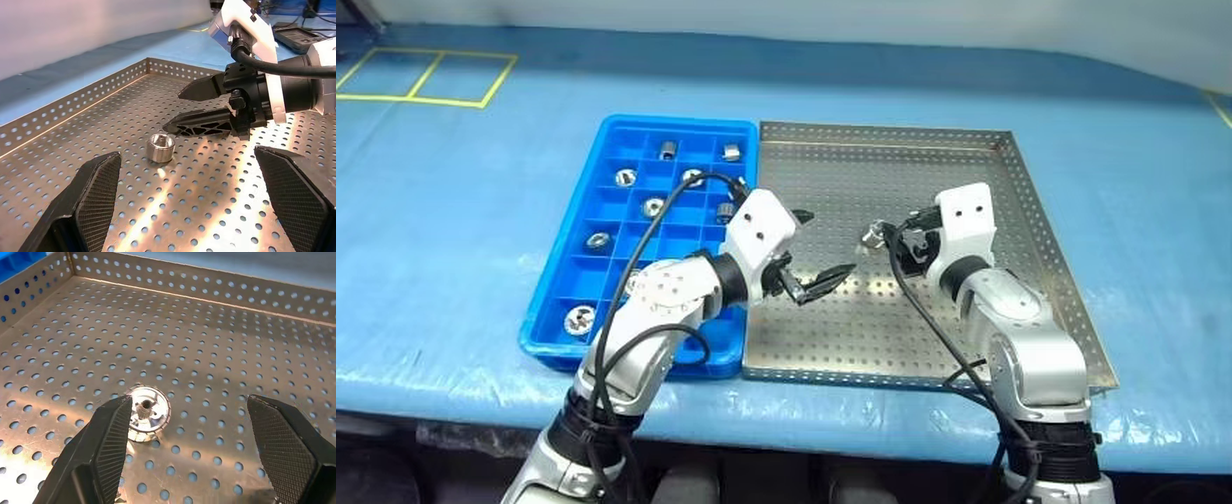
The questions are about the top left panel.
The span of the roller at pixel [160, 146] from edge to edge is 0.035 meters.
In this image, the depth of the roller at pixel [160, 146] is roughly 0.257 meters.
